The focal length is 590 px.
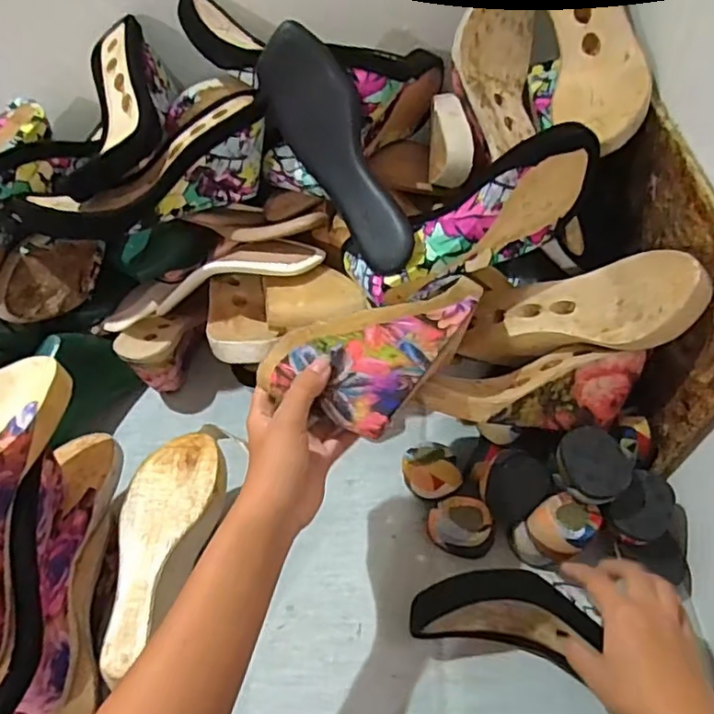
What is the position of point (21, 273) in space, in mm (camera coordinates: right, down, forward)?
(-337, -84, 592)

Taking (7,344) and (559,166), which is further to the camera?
(7,344)

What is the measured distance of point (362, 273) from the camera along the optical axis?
54.0cm

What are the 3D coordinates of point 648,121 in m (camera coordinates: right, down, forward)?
(0.260, -0.210, 0.536)

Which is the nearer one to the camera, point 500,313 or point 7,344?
point 500,313

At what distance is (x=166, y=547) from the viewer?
18.55 inches

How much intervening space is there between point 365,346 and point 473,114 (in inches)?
10.84

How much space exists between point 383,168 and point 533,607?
0.436 metres

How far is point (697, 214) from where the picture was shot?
1.540ft

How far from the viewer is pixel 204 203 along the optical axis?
0.577m

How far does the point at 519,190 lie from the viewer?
485mm

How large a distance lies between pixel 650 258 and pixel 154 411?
529 millimetres

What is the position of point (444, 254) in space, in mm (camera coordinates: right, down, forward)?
(74, -87, 505)

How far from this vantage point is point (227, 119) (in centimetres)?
55.2

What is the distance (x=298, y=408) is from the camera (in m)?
0.385

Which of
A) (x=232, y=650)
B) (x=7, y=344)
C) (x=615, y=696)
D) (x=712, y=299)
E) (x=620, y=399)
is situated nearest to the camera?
(x=232, y=650)

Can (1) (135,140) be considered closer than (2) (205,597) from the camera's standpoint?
No

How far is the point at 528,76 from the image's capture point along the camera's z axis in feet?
1.988

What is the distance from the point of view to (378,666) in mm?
509

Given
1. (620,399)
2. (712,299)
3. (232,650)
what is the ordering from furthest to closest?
(620,399) > (712,299) > (232,650)

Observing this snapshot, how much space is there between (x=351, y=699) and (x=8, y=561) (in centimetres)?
29.5

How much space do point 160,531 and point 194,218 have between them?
0.303 m

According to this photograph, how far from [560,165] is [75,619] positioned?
553mm
